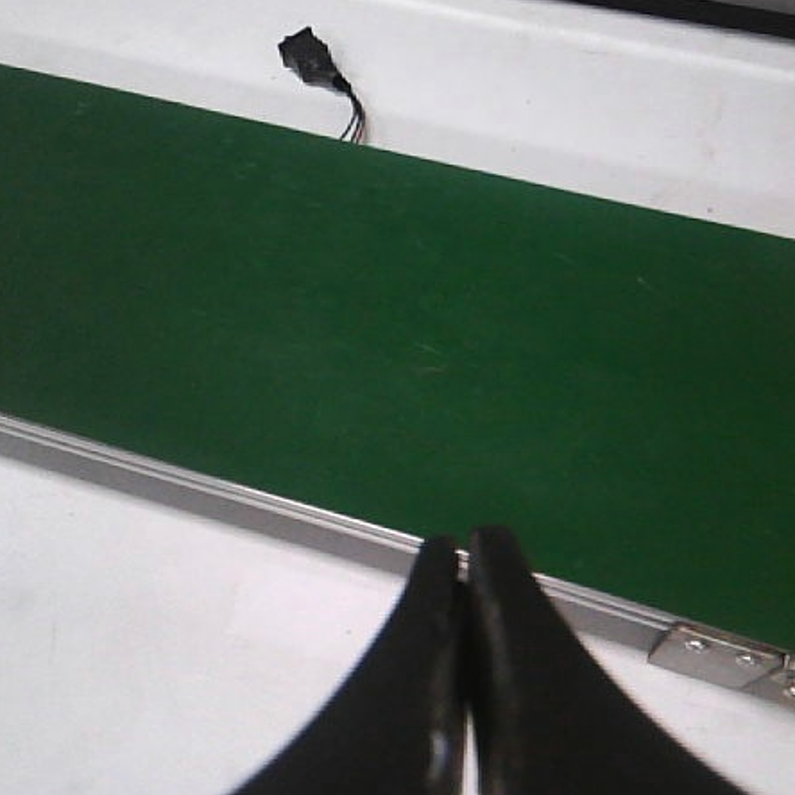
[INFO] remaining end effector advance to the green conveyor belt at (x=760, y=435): 0.161 m
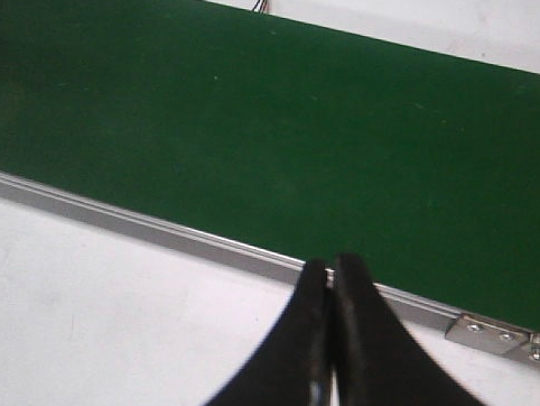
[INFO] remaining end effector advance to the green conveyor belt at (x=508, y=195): 0.162 m
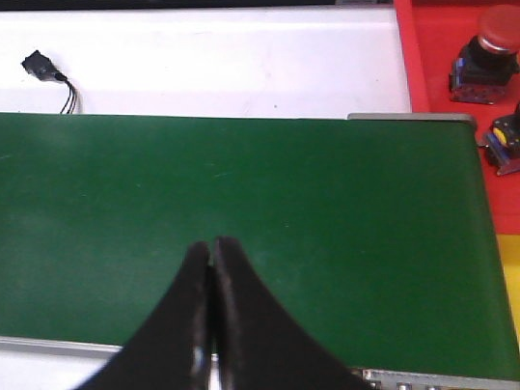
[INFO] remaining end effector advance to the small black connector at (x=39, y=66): 0.329 m
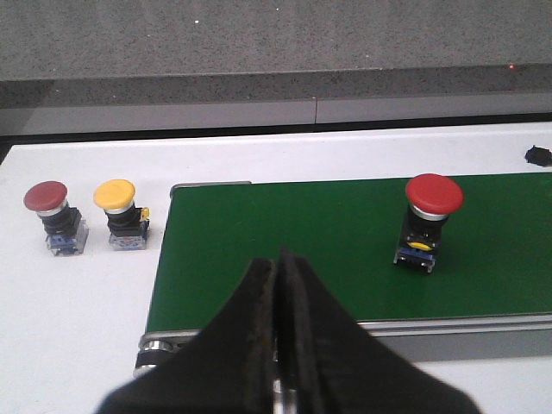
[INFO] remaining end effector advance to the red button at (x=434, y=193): 0.191 m
